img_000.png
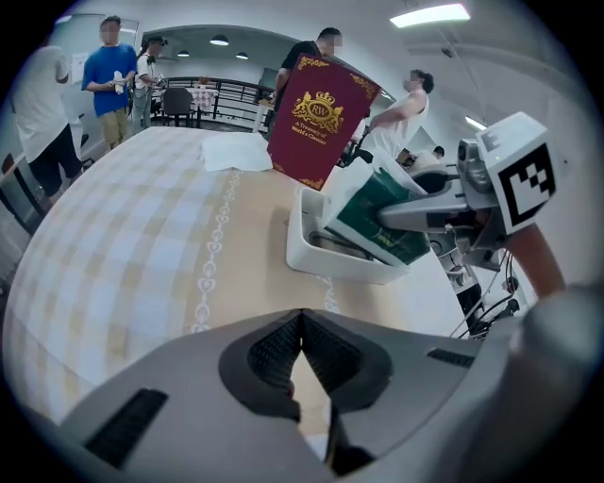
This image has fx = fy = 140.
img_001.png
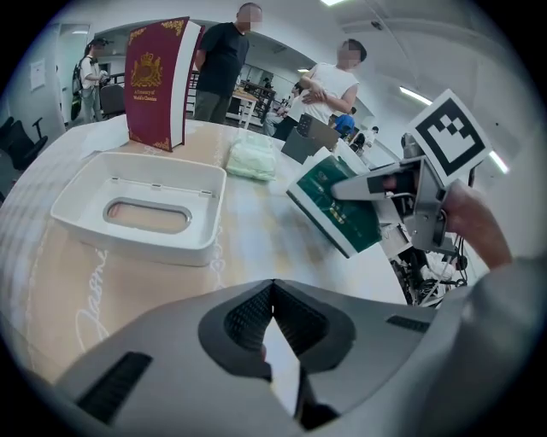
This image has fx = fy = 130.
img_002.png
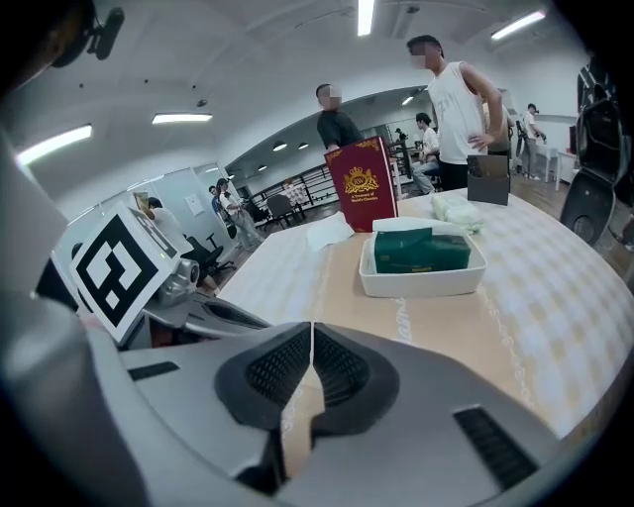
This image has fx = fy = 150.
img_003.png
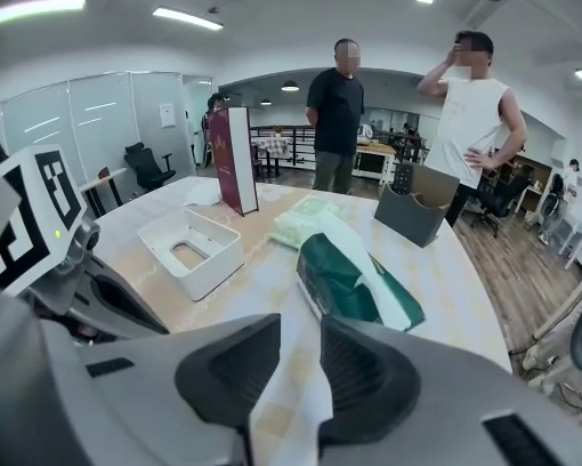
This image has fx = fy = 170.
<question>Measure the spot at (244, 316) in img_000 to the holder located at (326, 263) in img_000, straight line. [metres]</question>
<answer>Approximately 0.113 m</answer>
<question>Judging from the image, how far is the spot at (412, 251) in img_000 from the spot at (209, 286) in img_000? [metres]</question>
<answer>Approximately 0.268 m</answer>
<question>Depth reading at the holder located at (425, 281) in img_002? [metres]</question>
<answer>Approximately 0.205 m</answer>
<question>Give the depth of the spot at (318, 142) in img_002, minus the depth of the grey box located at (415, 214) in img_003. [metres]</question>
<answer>3.471 m</answer>
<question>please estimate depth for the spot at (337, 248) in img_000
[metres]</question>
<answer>Approximately 0.254 m</answer>
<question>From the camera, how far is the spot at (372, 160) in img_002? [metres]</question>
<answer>Approximately 0.333 m</answer>
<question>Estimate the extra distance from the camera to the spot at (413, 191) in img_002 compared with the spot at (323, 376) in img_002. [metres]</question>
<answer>Approximately 2.372 m</answer>
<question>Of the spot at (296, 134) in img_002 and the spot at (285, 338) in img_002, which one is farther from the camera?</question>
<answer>The spot at (296, 134) in img_002</answer>
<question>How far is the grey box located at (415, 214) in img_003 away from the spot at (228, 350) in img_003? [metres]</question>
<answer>Approximately 0.425 m</answer>
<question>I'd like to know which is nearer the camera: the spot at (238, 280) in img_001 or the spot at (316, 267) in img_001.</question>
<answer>The spot at (238, 280) in img_001</answer>
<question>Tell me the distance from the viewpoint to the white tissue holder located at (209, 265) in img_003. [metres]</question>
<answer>Approximately 0.239 m</answer>
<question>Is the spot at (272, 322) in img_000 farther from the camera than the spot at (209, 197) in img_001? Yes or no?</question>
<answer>No</answer>
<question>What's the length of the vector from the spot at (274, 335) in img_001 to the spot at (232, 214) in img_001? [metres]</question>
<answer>Approximately 0.179 m</answer>
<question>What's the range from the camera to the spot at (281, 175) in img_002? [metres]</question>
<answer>Approximately 4.535 m</answer>
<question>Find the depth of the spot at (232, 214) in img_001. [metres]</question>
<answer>Approximately 0.204 m</answer>
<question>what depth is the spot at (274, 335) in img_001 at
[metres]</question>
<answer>Approximately 0.118 m</answer>
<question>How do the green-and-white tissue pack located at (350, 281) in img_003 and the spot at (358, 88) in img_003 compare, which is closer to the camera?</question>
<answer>The green-and-white tissue pack located at (350, 281) in img_003</answer>
